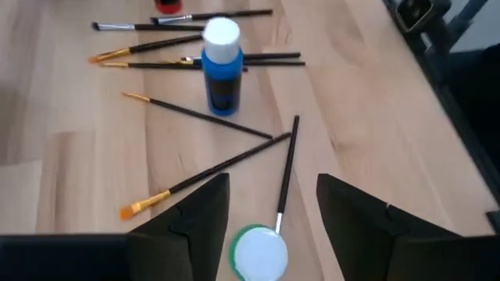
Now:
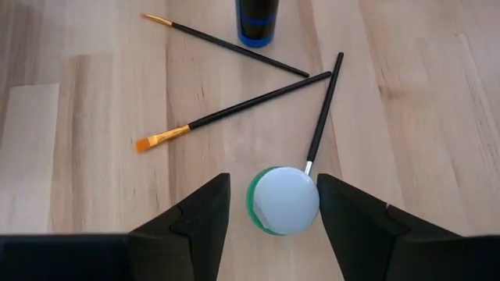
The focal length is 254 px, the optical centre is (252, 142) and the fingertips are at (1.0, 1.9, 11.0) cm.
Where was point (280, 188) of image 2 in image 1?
[257, 247]
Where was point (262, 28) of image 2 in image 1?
[229, 99]
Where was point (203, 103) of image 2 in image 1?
[181, 168]
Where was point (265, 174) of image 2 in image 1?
[242, 235]
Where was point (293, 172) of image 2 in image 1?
[266, 231]
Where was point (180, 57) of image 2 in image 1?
[158, 128]
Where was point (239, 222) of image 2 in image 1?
[222, 278]
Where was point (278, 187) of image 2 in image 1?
[255, 247]
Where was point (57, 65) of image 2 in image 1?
[40, 142]
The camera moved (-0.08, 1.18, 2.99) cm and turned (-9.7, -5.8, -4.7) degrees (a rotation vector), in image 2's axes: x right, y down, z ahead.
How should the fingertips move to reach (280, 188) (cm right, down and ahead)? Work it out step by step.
In image 1: (257, 247)
Lens distortion: small
Corrected for the turn = (257, 247) rotated by (9.7, 5.8, 4.7) degrees = (275, 201)
Parallax in y = 201 − 188 = 13 px
Pixels from centre = 201 − 142 = 59 px
Depth = (focal length × move down − pixels from centre × move ahead) ÷ parallax = (254 × 1.18 − 59 × 2.99) ÷ 13 = (299.72 − 176.41) ÷ 13 = 123.31 ÷ 13 = 9.5 cm
Right of the camera = (x − centre x) × depth ÷ focal length = (280 − 252) × 9.5 ÷ 254 = 1.0 cm
Down from the camera = (y − centre y) × depth ÷ focal length = (188 − 142) × 9.5 ÷ 254 = 1.7 cm
From the fingertips = (right, down, depth) − fingertips = (1.0, 1.7, 9.5) − (1.0, 1.9, 11.0) = (0.0, -0.2, -1.5) cm
Between the fingers? yes
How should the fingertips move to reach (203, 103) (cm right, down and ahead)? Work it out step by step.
In image 1: (181, 168)
Lens distortion: small
Corrected for the turn = (181, 168) rotated by (9.7, 5.8, 4.7) degrees = (208, 120)
Parallax in y = 120 − 103 = 17 px
Pixels from centre = 120 − 142 = -22 px
Depth = (focal length × move down − pixels from centre × move ahead) ÷ parallax = (254 × 1.18 − (-22) × 2.99) ÷ 17 = (299.72 − (-65.78)) ÷ 17 = 365.5 ÷ 17 = 21.5 cm
Right of the camera = (x − centre x) × depth ÷ focal length = (203 − 252) × 21.5 ÷ 254 = -4.1 cm
Down from the camera = (y − centre y) × depth ÷ focal length = (103 − 142) × 21.5 ÷ 254 = -3.3 cm
From the fingertips = (right, down, depth) − fingertips = (-4.1, -3.3, 21.5) − (1.0, 1.9, 11.0) = (-5.1, -5.2, 10.5) cm
Between the fingers? no
